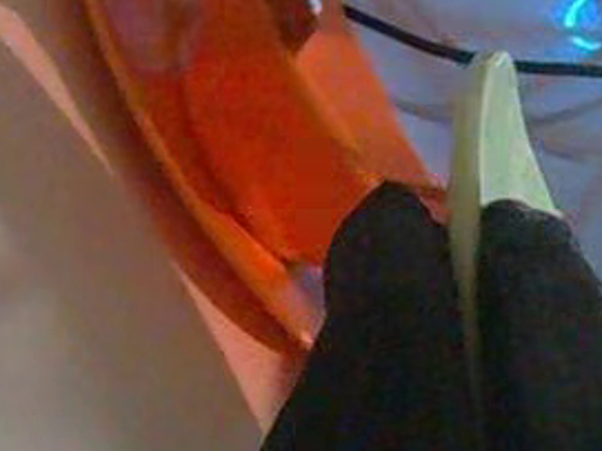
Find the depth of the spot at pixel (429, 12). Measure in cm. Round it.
about 52cm
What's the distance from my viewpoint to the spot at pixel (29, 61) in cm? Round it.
about 24cm
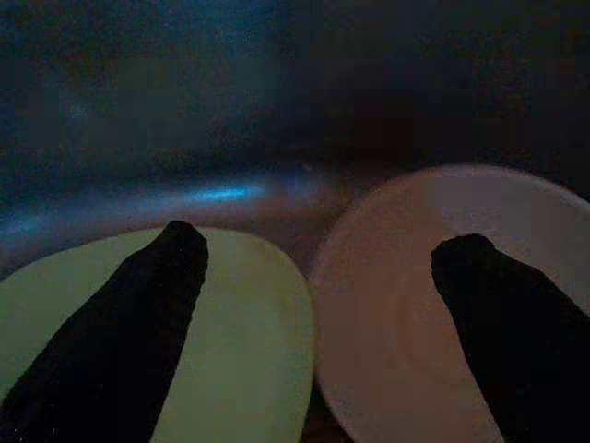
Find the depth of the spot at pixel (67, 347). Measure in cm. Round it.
about 6cm
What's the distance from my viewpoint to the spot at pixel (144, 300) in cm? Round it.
about 7cm
